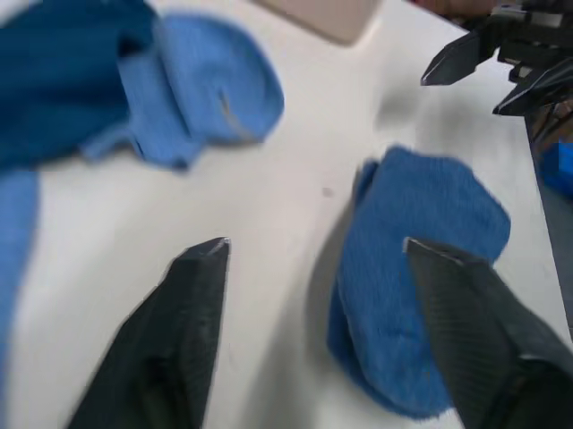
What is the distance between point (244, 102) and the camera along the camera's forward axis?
215 millimetres

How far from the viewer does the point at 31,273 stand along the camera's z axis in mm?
133

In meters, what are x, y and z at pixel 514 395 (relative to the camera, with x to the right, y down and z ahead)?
(0.037, 0.029, 0.056)

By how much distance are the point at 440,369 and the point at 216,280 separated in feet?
0.17

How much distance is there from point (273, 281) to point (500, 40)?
239 mm

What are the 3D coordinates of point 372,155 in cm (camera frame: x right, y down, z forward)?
(6.2, -4.1, 25.4)

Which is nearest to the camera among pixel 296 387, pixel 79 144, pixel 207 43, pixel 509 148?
pixel 296 387

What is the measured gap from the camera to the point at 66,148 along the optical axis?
0.546 ft

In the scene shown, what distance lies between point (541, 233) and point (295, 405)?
0.24 meters

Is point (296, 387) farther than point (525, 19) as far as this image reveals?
No

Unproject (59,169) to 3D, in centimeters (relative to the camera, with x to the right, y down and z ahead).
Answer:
(-10.6, -2.0, 16.5)

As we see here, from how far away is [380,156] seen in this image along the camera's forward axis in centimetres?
25.7

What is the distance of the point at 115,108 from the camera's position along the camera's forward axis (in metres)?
0.19

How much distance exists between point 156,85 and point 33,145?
7.3 cm

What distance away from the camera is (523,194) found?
29.3cm

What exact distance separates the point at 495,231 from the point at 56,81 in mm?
254

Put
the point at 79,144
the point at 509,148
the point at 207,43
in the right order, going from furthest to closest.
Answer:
1. the point at 509,148
2. the point at 207,43
3. the point at 79,144

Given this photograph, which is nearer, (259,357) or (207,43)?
(259,357)

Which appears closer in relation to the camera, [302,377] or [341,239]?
[302,377]

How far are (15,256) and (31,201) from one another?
2.7cm

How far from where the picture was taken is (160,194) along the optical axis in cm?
17.5

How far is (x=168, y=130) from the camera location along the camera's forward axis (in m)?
0.20

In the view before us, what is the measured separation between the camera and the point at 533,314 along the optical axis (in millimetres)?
61
